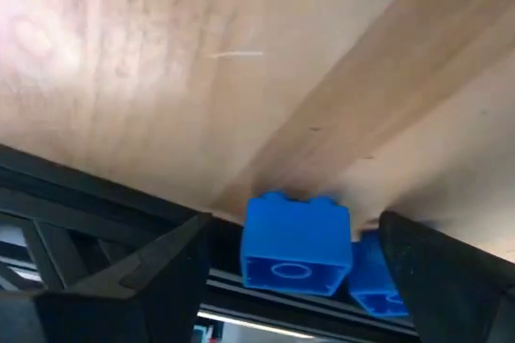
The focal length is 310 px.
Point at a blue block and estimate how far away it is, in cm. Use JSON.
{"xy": [297, 260], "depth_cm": 9.2}
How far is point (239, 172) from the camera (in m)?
0.10
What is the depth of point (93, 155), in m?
0.10
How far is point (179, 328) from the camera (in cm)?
7.8
